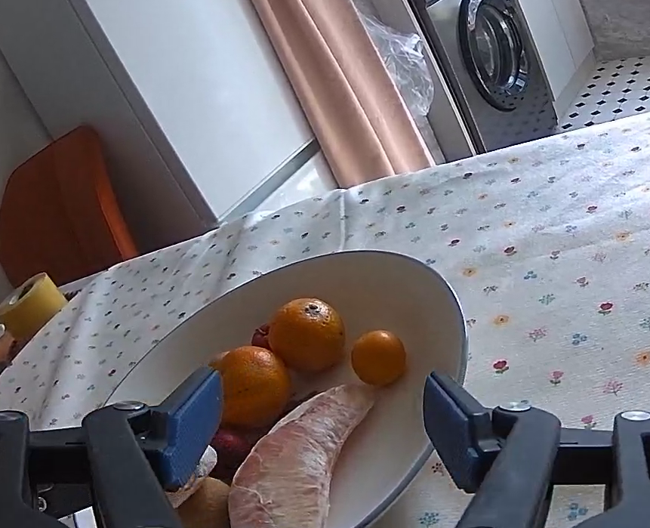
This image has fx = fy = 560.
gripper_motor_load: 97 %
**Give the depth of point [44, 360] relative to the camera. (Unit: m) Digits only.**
0.482

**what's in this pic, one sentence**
A gripper is positioned over a white bowl of fruit on a flower-patterned tablecloth, with a washing machine and a curtain in the background.

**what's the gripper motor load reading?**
97 %

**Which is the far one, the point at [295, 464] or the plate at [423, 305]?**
plate

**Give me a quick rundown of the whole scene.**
A gripper with two dark fingers is reaching over a white bowl of fruit on a table with a floral cloth. The bowl holds orange citrus, a peeled pale-pink citrus segment and some darker red fruit. Behind the table are white cabinet panels, a pinkish curtain, an orange-brown chair back and a front-loading washing machine.

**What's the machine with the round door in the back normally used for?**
It's used for washing clothes.

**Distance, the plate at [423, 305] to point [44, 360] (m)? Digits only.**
0.394

